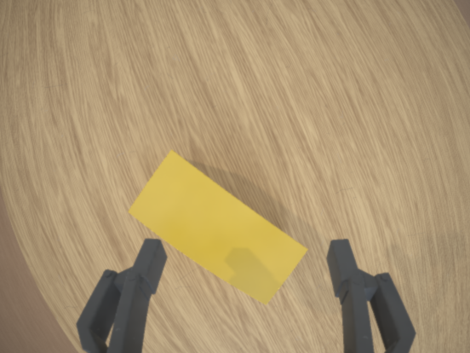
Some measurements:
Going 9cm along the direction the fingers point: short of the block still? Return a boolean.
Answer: False
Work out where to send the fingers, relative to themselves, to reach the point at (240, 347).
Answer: Left: 1.3cm, down: 20.1cm, forward: 1.5cm.
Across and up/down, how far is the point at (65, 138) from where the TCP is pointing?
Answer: Left: 20.9cm, up: 2.4cm.
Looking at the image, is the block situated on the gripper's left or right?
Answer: Left.
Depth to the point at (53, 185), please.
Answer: 21.6cm.
